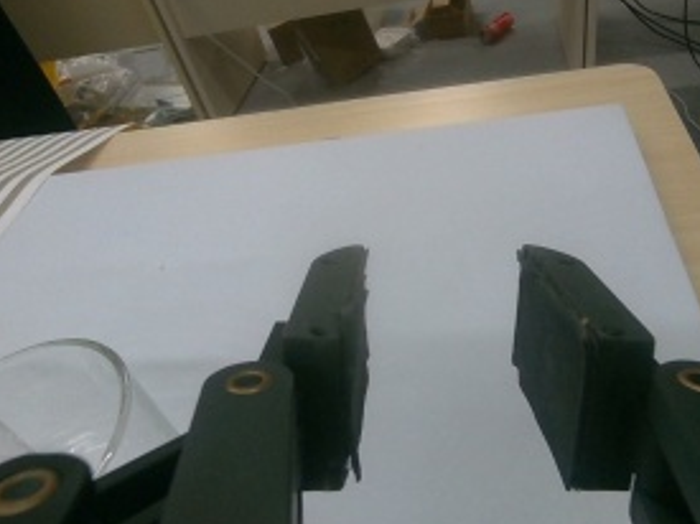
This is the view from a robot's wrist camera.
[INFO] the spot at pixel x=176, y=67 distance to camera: 176.3 centimetres
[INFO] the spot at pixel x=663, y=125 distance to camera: 35.4 centimetres
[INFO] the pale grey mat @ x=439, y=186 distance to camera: 33.2 centimetres
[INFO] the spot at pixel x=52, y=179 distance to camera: 46.3 centimetres
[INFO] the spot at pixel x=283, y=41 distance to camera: 218.2 centimetres
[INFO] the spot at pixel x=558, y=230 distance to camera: 28.2 centimetres
